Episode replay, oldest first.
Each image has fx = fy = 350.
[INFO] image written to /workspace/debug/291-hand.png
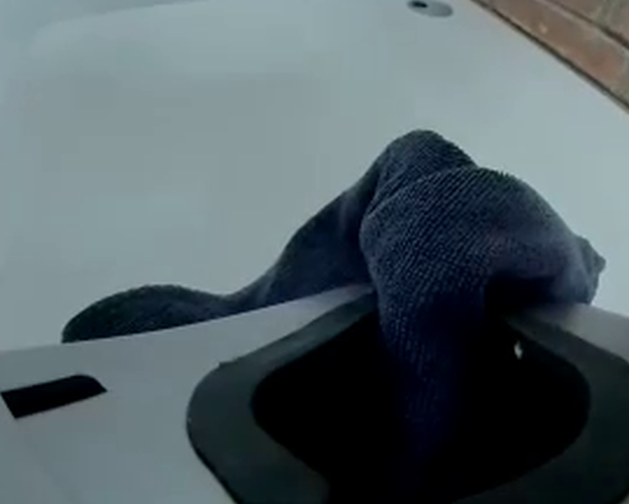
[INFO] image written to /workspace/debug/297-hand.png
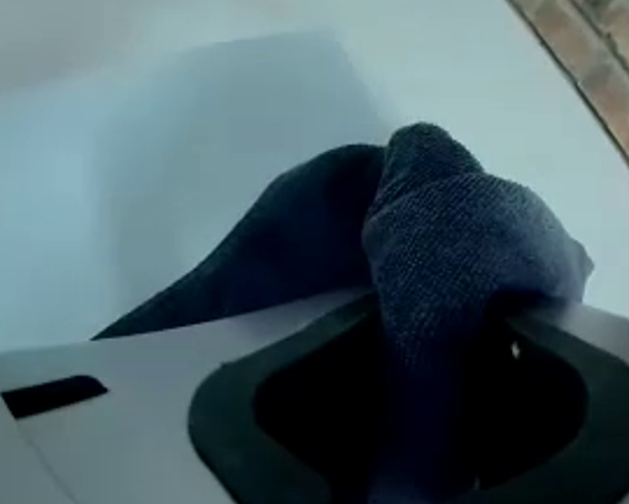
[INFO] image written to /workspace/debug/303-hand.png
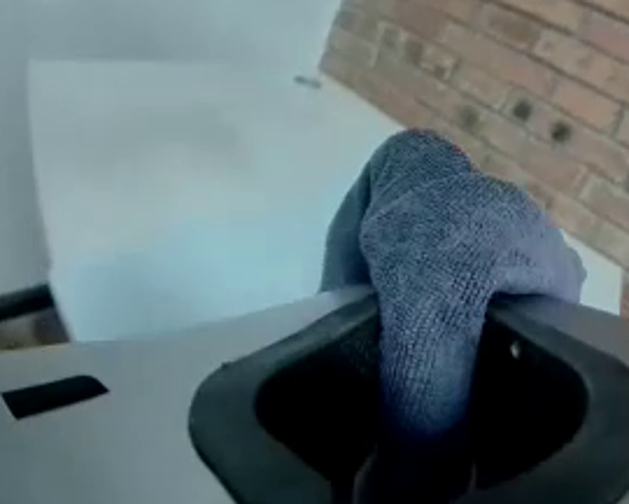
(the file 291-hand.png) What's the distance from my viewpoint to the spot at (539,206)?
0.087 m.
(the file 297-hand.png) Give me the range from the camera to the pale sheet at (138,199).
0.185 m.
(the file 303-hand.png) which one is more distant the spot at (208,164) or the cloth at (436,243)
The spot at (208,164).
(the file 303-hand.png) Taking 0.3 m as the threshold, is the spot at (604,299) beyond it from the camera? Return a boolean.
True
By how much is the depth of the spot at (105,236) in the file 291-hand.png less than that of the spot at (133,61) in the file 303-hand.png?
0.338 m.
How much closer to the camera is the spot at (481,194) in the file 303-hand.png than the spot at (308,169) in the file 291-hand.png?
0.153 m.
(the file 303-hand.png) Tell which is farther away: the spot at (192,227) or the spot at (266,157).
The spot at (266,157).
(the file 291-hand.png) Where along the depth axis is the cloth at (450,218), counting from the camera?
0.089 m.
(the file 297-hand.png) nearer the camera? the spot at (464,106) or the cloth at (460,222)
The cloth at (460,222).
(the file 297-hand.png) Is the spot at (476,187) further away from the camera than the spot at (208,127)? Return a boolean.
False
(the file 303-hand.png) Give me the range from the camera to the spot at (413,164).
0.102 m.
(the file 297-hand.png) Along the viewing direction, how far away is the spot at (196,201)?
0.191 m.
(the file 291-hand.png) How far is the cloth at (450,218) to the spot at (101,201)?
0.228 m.
